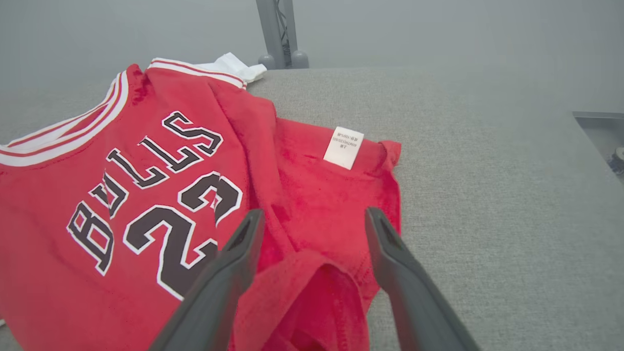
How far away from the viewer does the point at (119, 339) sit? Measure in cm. roughly 15.1 cm
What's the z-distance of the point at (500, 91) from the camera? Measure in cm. roughly 29.0 cm
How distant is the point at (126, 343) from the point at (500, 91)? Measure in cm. roughly 41.7 cm
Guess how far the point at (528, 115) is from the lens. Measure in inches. roughly 10.4 in
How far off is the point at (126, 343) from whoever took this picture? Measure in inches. roughly 5.9 in
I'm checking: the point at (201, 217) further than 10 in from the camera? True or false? false
